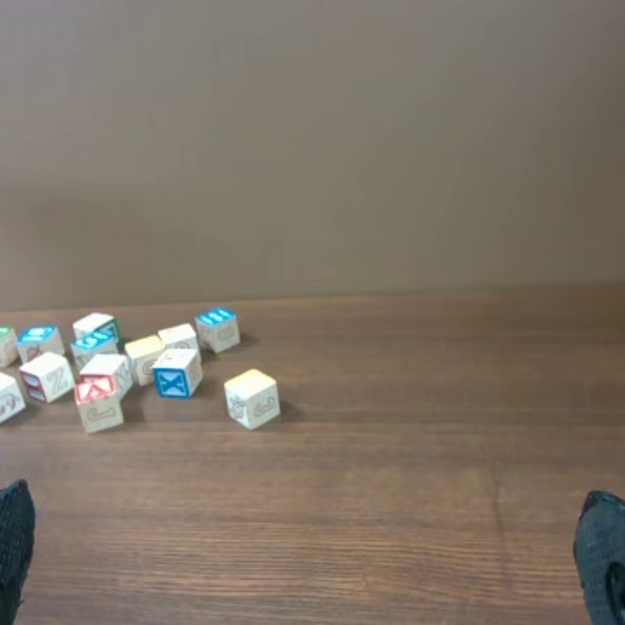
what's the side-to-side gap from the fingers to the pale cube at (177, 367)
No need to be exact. 4 in to the left
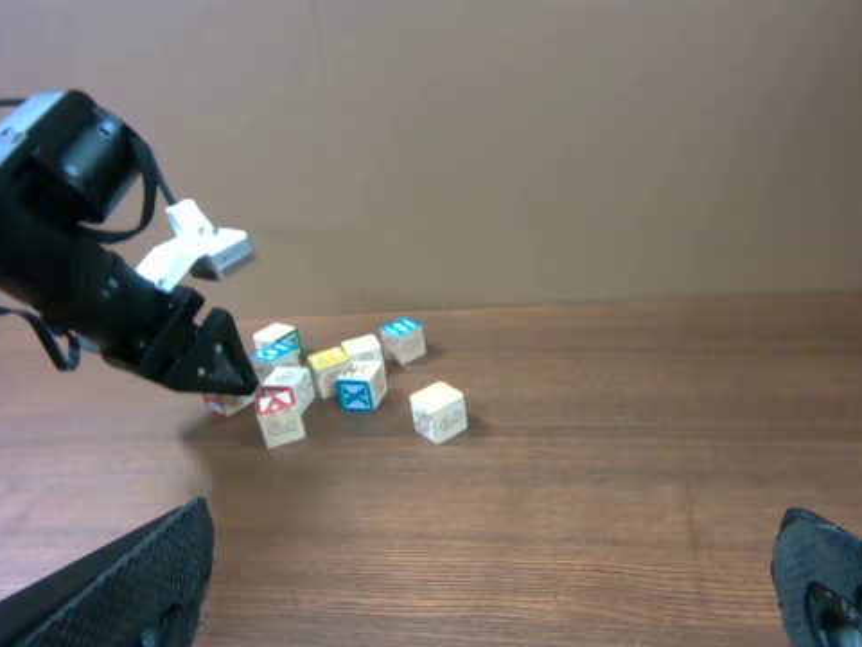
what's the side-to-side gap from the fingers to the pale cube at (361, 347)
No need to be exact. 5 in to the left
